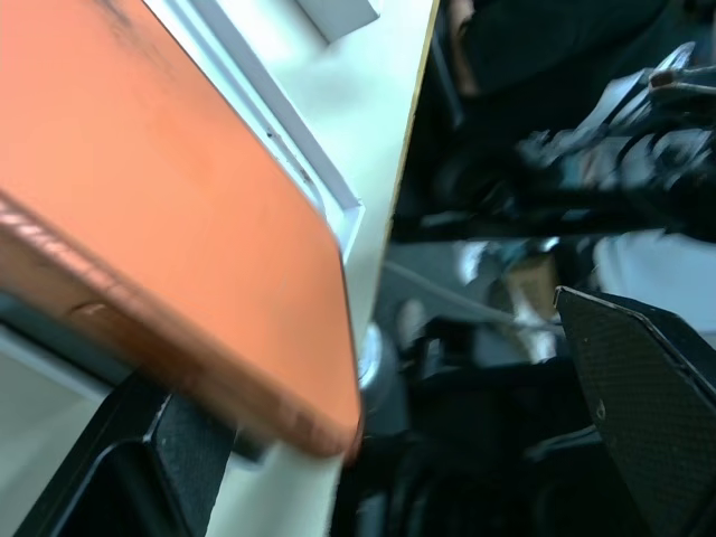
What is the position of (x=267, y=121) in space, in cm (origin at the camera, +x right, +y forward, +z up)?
(-3.5, 16.9, 5.7)

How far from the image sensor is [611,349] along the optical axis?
0.261 feet

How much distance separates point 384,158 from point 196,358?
0.18 meters

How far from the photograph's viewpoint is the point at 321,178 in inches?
7.47

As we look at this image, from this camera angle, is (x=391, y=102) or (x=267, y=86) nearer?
(x=267, y=86)

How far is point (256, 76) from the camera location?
16.4 centimetres

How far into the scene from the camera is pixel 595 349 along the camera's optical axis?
8.5 centimetres

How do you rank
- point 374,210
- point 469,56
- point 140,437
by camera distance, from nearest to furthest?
point 140,437 < point 374,210 < point 469,56

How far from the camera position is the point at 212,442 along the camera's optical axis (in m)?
0.07

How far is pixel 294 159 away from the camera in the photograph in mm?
180

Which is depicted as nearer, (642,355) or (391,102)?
(642,355)

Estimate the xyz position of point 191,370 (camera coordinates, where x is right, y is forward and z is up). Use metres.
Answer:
(-0.024, 0.064, -0.015)

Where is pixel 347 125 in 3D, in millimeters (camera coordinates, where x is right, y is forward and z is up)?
(-5, 208, 68)

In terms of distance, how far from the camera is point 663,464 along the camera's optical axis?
0.07 m

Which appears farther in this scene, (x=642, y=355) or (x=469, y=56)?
(x=469, y=56)

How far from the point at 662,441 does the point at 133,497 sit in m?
0.08

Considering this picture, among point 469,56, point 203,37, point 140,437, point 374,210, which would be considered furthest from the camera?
point 469,56

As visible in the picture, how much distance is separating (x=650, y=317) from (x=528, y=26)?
0.94m

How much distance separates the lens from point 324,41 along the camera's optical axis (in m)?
0.20

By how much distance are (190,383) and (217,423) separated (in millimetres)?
11

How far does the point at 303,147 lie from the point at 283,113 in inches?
0.61

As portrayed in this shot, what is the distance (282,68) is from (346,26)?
4.4 cm

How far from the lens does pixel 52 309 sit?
0.183ft
